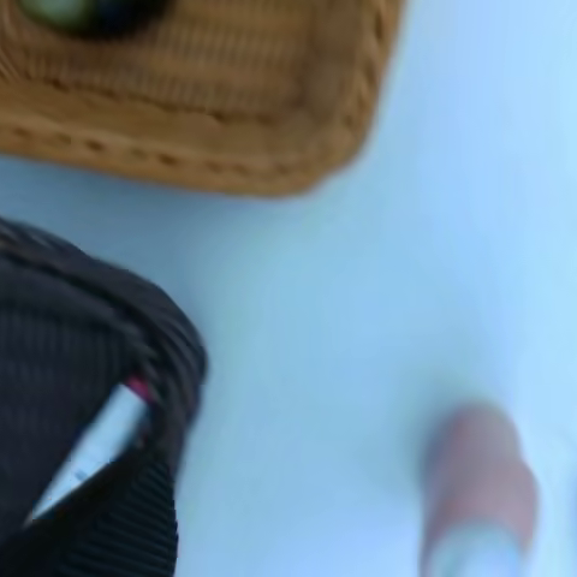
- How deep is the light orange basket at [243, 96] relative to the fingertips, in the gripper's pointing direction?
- approx. 20.0 cm
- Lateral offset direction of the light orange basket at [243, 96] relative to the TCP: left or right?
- left
